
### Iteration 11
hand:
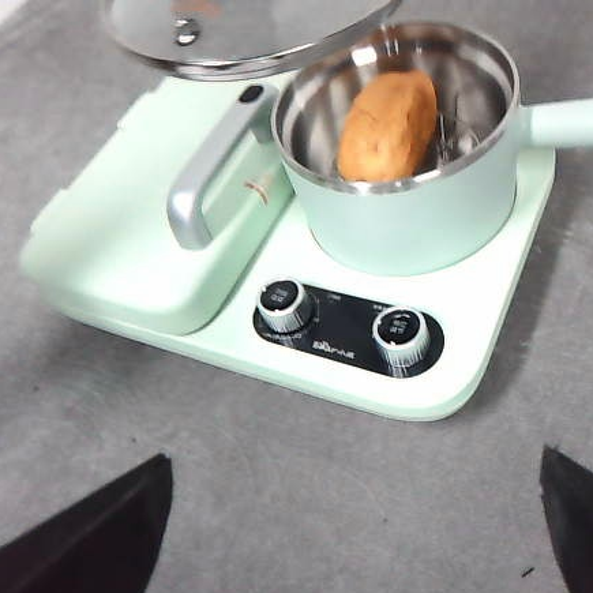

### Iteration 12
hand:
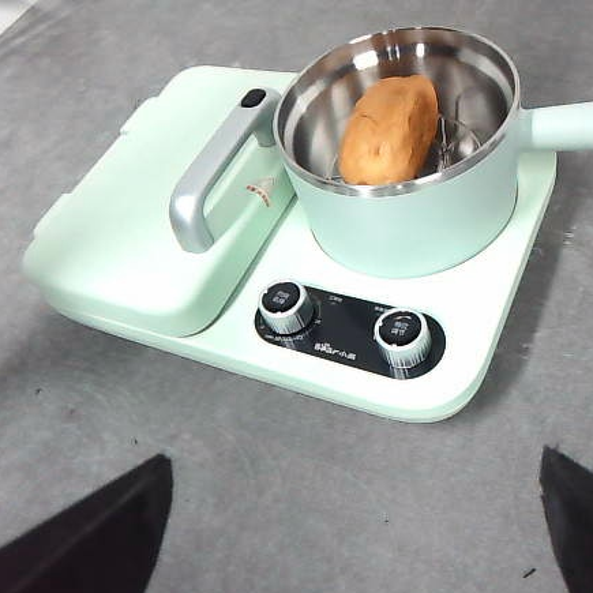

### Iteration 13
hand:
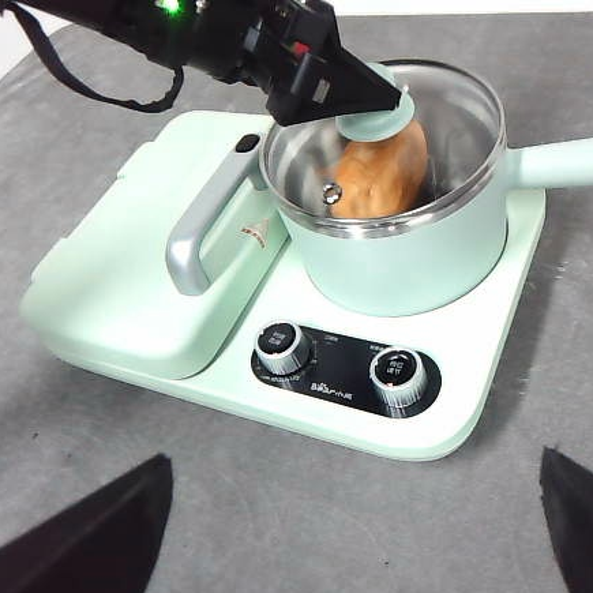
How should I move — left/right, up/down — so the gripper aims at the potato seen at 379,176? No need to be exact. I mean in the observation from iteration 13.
Move 15 mm to the right and 19 mm up.
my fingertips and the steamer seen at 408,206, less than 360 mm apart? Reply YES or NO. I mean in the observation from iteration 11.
YES
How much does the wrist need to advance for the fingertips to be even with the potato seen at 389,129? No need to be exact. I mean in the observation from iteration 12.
It's 295 mm.
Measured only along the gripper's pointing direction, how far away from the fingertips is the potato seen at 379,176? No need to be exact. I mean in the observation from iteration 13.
293 mm more.
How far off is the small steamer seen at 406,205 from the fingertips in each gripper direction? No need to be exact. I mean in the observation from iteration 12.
Looks like 29 mm to the right, 8 mm up and 255 mm forward.
